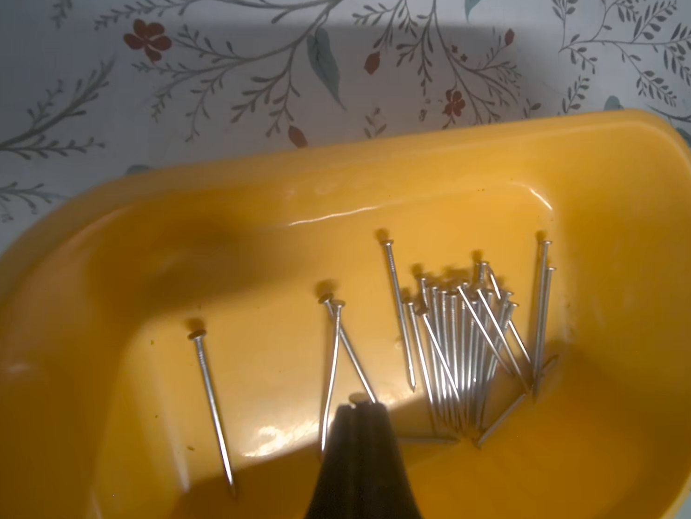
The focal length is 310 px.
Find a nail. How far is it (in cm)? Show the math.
Pixel: (389, 242)
Edges: (387, 240), (415, 387)
Apparent size = sqrt((415 - 387)^2 + (387 - 240)^2) = 150 px
Actual size: about 7.3 cm
Depth = focal length * actual size / apparent size = 310 * 7.3 / 150 = 15.1 cm
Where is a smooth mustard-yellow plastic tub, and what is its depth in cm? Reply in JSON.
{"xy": [172, 271], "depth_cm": 12.5}
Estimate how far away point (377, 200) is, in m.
0.15
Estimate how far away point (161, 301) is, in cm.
12.4
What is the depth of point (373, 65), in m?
0.15
